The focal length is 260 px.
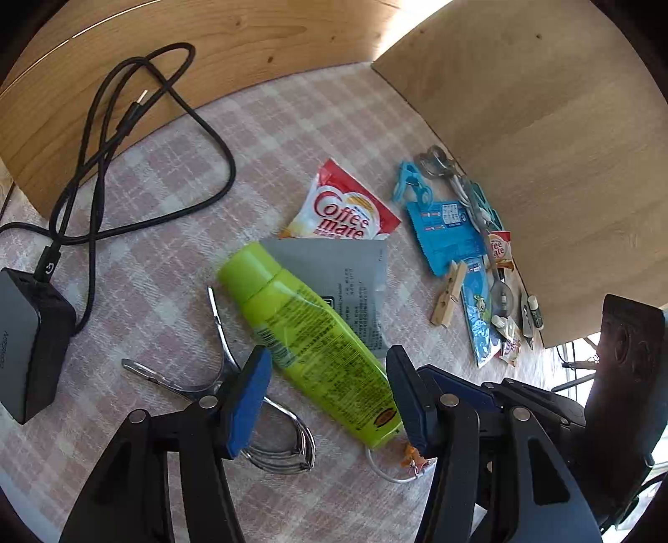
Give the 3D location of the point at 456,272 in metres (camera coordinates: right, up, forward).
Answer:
(0.106, 0.008, 0.198)

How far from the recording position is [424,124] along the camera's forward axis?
0.841ft

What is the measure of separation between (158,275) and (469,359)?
0.832ft

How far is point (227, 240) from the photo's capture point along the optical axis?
0.129 metres

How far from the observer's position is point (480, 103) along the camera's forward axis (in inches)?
8.19

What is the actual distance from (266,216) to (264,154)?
45 millimetres

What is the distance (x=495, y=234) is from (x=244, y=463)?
0.334m

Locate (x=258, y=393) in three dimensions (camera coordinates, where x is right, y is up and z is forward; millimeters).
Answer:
(-28, -44, 92)

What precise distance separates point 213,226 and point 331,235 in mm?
66

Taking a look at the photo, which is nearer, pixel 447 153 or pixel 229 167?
pixel 229 167

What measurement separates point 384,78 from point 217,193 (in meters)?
0.271

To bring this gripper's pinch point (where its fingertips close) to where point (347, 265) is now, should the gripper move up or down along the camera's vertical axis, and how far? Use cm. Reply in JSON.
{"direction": "up", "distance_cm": 4.4}

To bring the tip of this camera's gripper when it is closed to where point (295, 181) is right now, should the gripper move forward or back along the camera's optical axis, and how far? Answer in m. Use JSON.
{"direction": "forward", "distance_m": 0.025}

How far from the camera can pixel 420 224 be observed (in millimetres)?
199

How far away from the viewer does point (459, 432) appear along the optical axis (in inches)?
2.28

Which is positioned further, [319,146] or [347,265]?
[319,146]

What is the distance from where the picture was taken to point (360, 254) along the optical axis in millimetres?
144

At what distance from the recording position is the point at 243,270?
110mm

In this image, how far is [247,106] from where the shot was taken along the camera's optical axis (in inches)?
5.80

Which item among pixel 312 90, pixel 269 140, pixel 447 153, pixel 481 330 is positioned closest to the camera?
pixel 269 140

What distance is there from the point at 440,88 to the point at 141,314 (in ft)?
1.159

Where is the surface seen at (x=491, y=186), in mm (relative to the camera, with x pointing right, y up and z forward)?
(205, 121, 264)

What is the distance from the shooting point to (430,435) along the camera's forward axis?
63 mm

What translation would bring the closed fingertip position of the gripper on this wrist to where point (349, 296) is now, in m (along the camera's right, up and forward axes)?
(0.011, 0.027, 0.009)

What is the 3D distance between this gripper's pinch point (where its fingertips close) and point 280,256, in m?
0.055

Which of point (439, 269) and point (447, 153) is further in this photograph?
point (447, 153)

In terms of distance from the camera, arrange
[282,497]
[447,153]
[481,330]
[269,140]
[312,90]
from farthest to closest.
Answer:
1. [447,153]
2. [481,330]
3. [312,90]
4. [269,140]
5. [282,497]
